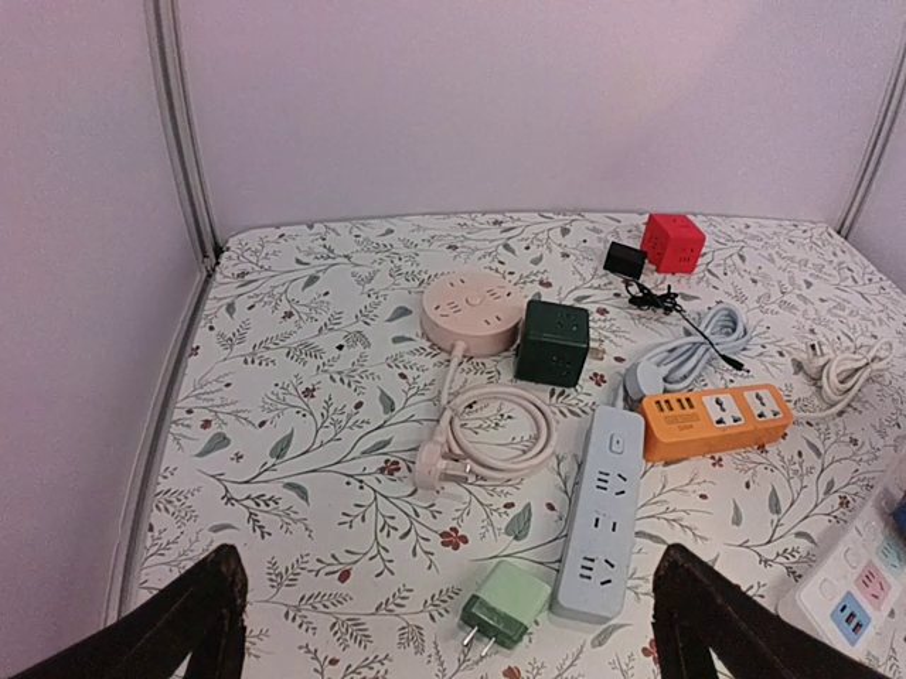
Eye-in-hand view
Side offset from my fingertips to the grey power strip at <589, 590> (inches)?
Answer:
3.4 to the right
How far forward along the gripper's pointing direction does the orange power strip at <718, 420> sit relative to the gripper's fingertips (inches)? Digits only.
Answer:
9.3
What is the forward (approach-axis) distance from the jaw tips to the dark green cube adapter at <552, 352> (inches)? Digits only.
Answer:
11.6
How far must the jaws travel forward to reach the level of the grey power strip at <589, 590> (inches)? Digits only.
Answer:
4.3
What direction, left or right, puts the gripper in line with the orange power strip at <718, 420>?
Answer:
right
